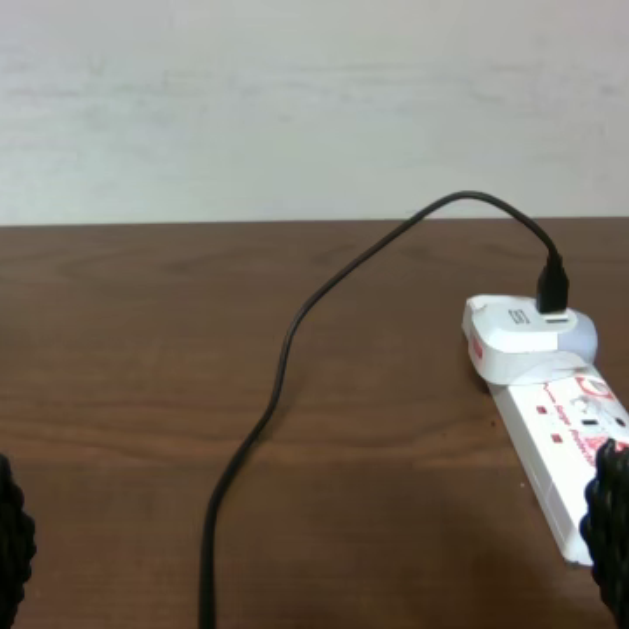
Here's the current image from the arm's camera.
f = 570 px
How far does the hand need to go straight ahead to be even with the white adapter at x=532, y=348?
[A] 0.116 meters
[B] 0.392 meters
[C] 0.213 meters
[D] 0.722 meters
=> C
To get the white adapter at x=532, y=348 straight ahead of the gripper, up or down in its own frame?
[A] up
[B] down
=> B
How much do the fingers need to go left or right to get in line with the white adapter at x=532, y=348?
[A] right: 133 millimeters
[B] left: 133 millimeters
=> A
